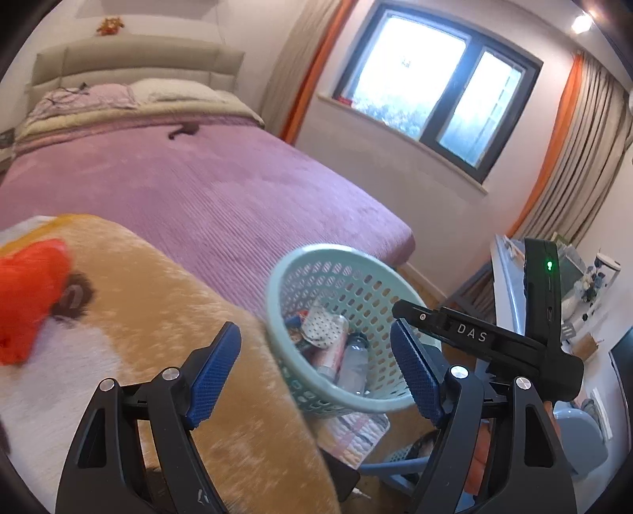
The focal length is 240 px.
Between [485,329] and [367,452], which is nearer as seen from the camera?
[485,329]

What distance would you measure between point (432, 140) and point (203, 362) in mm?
1911

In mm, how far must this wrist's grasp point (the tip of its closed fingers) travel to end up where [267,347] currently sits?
93

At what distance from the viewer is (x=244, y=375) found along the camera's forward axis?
0.164 metres

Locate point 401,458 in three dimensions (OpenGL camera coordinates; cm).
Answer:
(30.6, -71.6, -62.6)

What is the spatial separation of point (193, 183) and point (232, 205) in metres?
0.171

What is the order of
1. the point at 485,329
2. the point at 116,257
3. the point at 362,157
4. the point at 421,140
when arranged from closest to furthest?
the point at 485,329 < the point at 116,257 < the point at 421,140 < the point at 362,157

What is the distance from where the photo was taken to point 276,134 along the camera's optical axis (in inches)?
80.75

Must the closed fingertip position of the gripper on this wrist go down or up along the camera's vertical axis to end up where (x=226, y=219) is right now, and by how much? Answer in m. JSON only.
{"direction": "up", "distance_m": 0.146}

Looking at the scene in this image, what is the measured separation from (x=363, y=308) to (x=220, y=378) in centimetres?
38.2

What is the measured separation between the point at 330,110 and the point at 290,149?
808 mm

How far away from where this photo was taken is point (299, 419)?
0.523 ft

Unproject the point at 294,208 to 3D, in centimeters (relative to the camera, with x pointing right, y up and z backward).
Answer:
(-7.6, 17.5, -79.8)

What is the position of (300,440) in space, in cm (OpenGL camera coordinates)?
(-1.2, -13.3, -14.5)

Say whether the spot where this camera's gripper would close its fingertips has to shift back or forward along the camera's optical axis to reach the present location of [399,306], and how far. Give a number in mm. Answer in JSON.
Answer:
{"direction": "forward", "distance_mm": 70}

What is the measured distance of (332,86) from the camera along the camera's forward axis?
5.717ft

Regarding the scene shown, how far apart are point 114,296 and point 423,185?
179.1cm

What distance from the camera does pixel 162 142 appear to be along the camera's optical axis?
0.848 meters

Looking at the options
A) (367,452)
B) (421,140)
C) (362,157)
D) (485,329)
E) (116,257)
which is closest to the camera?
(485,329)

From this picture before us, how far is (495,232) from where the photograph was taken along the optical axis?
1321mm

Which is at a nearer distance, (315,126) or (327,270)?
(327,270)

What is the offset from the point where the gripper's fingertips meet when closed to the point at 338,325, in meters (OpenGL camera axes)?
(0.039, -0.083, -0.304)

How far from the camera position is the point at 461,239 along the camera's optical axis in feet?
4.905

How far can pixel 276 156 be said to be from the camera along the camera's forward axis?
46.00 inches

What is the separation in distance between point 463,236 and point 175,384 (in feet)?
5.882

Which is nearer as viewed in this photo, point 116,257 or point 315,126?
point 116,257

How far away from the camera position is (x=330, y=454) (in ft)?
1.099
